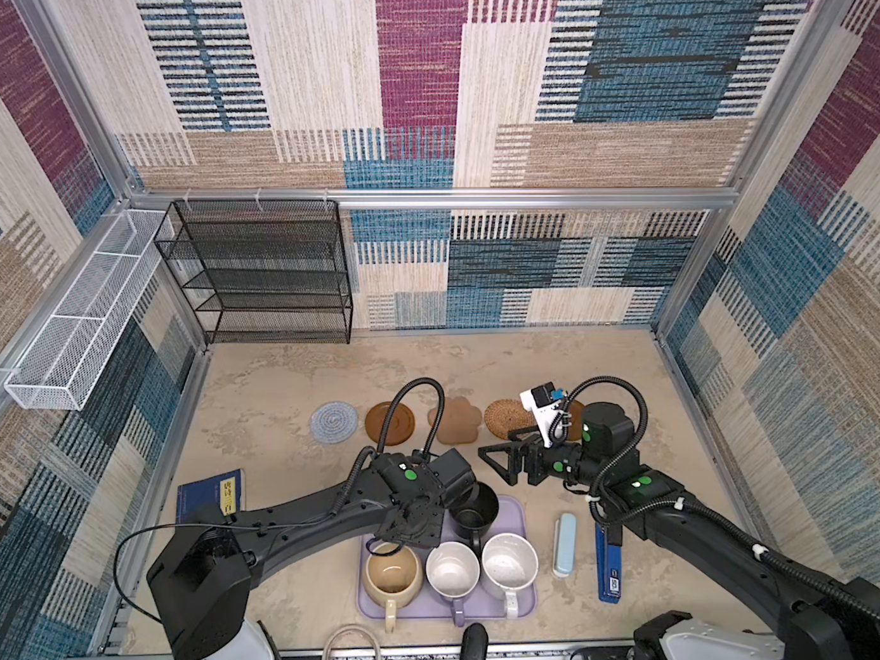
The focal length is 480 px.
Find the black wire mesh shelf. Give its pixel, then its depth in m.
(252, 271), 1.121 m
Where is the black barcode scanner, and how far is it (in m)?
(473, 648), 0.729 m
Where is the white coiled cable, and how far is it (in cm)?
(343, 627), 78.8 cm
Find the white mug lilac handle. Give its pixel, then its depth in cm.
(453, 568), 83.6 cm
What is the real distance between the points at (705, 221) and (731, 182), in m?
0.100
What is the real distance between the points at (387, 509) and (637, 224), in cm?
86.4
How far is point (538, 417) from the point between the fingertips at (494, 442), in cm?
10.7
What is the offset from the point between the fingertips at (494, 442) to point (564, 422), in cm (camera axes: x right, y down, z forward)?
9.0, -4.1, -8.7
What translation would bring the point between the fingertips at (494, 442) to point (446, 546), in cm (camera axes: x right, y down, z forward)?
-8.0, 17.2, -0.7
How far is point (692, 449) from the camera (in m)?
1.014
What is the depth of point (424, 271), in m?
1.135
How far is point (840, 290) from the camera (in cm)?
73.9
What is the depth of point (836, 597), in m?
0.418
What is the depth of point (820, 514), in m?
0.794
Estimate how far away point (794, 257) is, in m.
0.829
